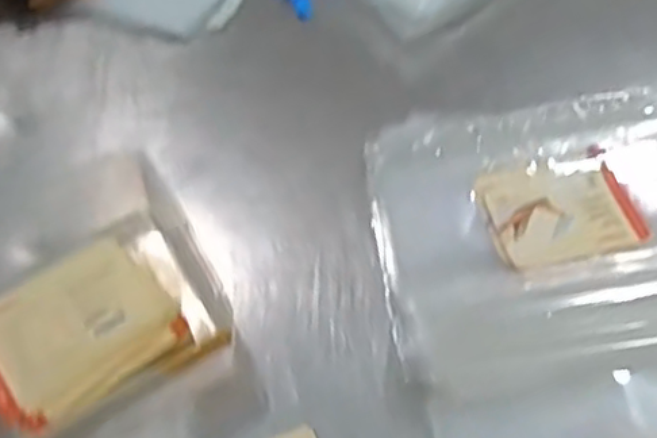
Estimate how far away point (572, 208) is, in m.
0.704
